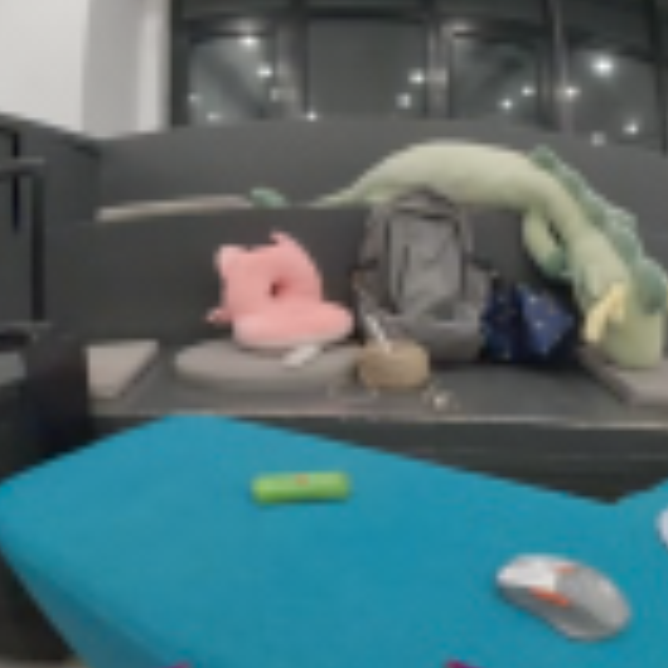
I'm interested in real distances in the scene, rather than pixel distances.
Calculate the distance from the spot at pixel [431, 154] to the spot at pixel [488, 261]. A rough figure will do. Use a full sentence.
Measured in 3D, the distance from the spot at pixel [431, 154] to the spot at pixel [488, 261] is 0.4 m.
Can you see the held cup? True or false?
false
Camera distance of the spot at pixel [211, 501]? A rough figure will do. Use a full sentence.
In camera coordinates, the spot at pixel [211, 501] has a depth of 0.6 m.
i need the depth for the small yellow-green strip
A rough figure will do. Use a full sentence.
The image puts the small yellow-green strip at a depth of 0.6 m.
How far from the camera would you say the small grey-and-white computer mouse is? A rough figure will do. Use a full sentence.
From the lens, the small grey-and-white computer mouse is about 0.4 m away.
